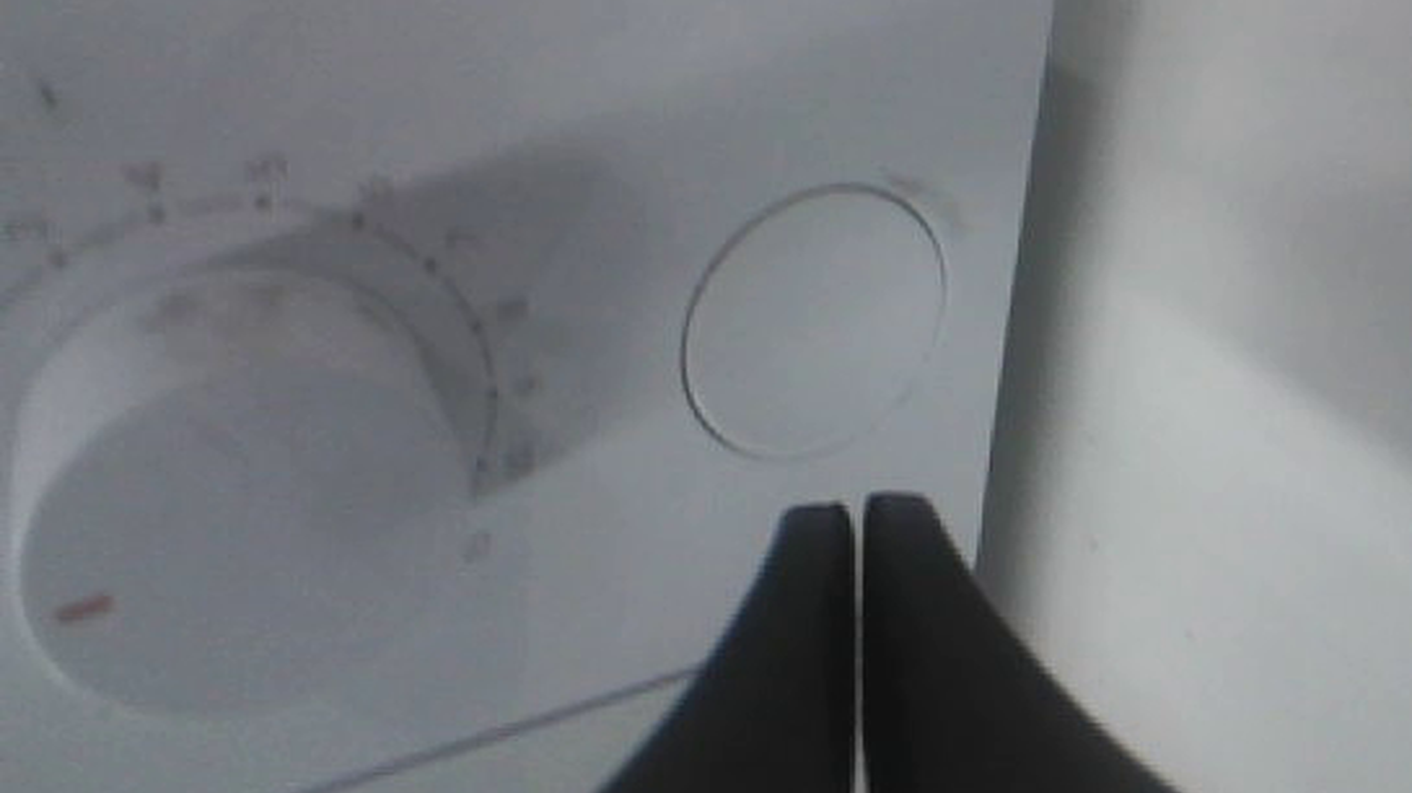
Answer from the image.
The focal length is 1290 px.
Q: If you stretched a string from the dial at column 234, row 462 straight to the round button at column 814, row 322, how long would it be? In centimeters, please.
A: 6.6
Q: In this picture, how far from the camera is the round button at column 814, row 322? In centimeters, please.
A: 15.3
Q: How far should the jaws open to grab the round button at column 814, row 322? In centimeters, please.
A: 3.6
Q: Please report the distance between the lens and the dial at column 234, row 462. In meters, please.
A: 0.108
